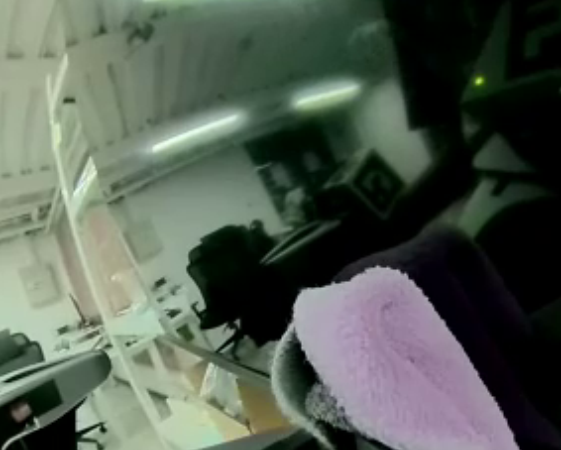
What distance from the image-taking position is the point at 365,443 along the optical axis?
0.073 metres

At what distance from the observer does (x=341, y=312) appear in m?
0.085

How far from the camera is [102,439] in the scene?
2.231m

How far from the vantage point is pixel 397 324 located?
8.4 cm

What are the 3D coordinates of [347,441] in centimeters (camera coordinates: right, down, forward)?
(2.0, 7.0, 7.9)

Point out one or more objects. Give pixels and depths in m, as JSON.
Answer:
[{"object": "cloth", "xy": [399, 357], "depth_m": 0.077}]

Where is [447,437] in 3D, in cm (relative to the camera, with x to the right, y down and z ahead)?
(4.5, 5.9, 6.1)

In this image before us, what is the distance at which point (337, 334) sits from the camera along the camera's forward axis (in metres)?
0.081

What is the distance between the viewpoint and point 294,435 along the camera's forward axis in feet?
0.278

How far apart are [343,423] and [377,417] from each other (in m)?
0.014

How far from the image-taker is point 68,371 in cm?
20.3

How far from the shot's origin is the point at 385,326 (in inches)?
3.27
